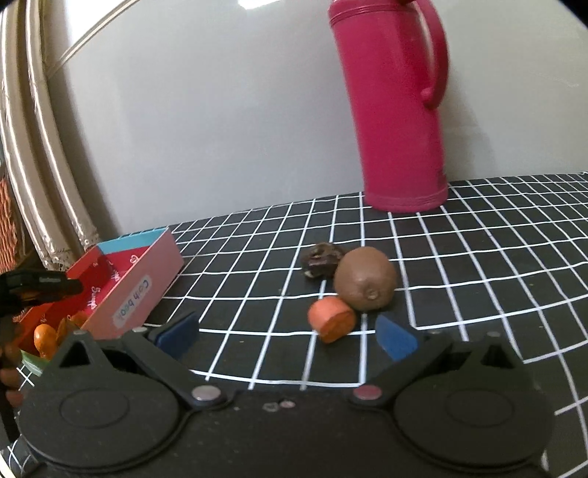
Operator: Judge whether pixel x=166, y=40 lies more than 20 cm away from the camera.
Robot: Yes
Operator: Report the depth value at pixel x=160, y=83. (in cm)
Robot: 43.4 cm
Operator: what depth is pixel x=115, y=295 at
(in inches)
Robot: 9.1 in
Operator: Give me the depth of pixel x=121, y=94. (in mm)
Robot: 455 mm
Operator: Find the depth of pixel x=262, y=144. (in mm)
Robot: 466 mm
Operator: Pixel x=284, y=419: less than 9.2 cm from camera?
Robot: Yes
